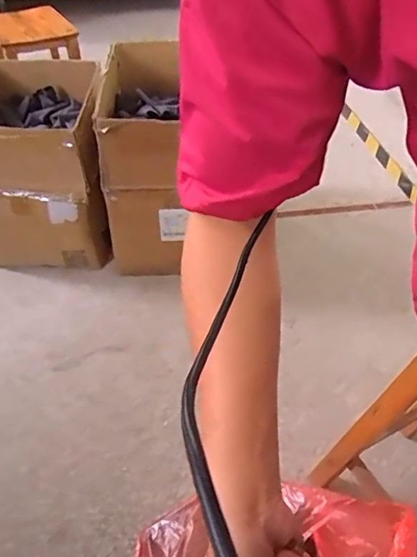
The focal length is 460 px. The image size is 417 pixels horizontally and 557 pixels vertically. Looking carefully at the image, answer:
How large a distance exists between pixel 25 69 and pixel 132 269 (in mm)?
693

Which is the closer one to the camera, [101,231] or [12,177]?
[12,177]

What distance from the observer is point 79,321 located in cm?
121.1

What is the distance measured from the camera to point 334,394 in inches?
43.27

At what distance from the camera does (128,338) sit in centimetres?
116.8

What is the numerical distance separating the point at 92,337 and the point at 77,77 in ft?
2.613

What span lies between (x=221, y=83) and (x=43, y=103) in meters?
1.236

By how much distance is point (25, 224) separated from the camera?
4.157 feet

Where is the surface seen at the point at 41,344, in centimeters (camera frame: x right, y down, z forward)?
(-43.2, 17.0, 115.7)

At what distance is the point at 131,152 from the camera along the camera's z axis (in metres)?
1.062

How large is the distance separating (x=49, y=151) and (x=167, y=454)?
0.736 m

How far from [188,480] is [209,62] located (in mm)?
847

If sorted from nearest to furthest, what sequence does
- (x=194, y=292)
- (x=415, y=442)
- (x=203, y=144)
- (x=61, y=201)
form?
1. (x=203, y=144)
2. (x=194, y=292)
3. (x=415, y=442)
4. (x=61, y=201)

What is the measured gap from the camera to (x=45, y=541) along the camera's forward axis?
2.744 feet

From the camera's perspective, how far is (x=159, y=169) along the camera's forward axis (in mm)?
1130

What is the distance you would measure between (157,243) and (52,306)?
1.118 feet

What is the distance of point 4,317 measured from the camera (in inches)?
47.80

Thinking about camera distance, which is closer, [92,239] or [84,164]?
[84,164]

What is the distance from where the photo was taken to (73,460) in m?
0.948

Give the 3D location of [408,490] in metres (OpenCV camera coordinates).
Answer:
(0.400, 0.427, 0.934)

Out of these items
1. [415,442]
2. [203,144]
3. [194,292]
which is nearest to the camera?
[203,144]

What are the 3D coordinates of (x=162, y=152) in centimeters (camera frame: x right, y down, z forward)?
(-11.3, -30.3, 111.3)

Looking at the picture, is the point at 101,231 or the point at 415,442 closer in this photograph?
the point at 415,442
